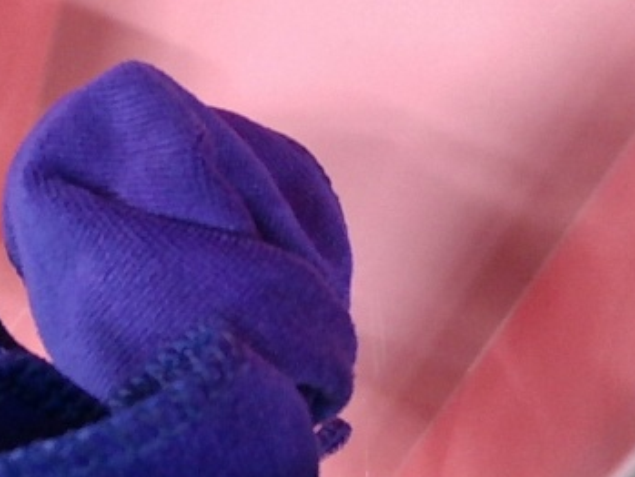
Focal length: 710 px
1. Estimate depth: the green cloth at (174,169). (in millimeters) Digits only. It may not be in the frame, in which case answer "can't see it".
can't see it
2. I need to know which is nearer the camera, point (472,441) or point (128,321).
point (128,321)
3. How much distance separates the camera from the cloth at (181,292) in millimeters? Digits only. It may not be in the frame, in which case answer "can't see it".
108
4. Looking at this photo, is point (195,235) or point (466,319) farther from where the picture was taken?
point (466,319)
